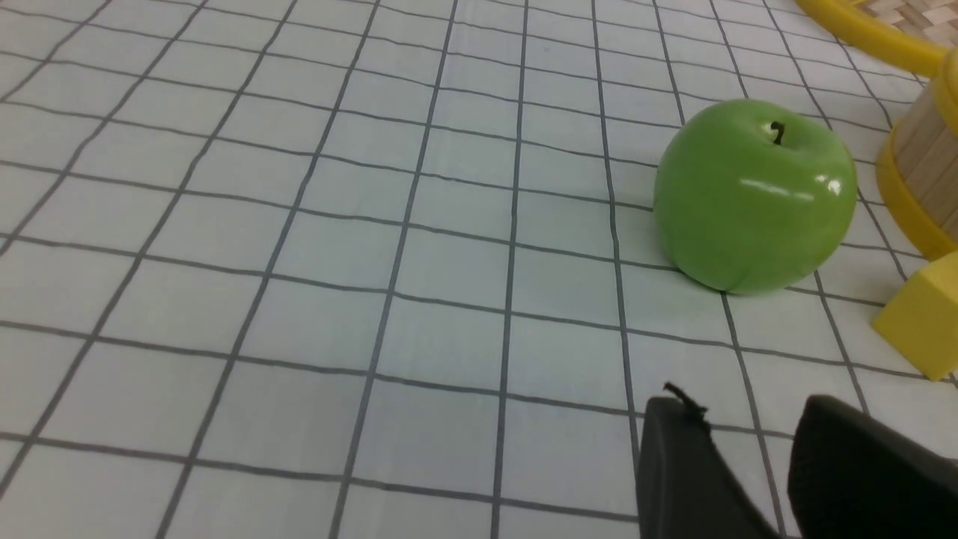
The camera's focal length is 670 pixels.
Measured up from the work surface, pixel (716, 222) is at 4 centimeters.
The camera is 20 centimeters above the work surface.
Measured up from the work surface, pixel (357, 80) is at 0 centimeters.
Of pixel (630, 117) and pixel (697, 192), pixel (630, 117) is lower.
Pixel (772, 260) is 3 centimeters above the work surface.
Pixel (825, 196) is 6 centimeters above the work surface.
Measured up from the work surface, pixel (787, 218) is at 5 centimeters.
